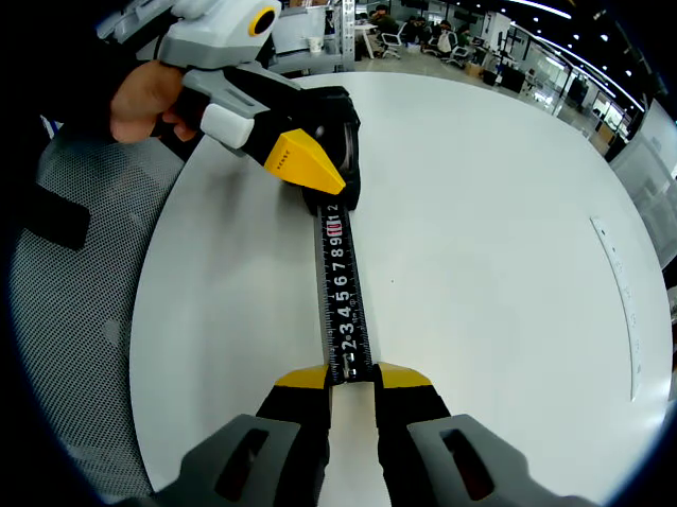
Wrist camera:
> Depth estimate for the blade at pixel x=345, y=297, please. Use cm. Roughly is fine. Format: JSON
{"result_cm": 13}
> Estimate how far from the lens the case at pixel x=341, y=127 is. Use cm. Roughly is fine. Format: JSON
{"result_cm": 13}
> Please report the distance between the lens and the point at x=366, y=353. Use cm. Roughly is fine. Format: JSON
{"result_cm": 11}
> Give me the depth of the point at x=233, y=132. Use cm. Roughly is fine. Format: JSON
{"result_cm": 11}
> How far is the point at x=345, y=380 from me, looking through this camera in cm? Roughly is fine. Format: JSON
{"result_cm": 10}
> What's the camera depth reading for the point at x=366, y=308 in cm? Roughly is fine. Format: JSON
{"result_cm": 14}
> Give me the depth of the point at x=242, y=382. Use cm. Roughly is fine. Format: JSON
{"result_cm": 12}
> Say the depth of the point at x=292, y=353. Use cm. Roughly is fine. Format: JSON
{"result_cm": 13}
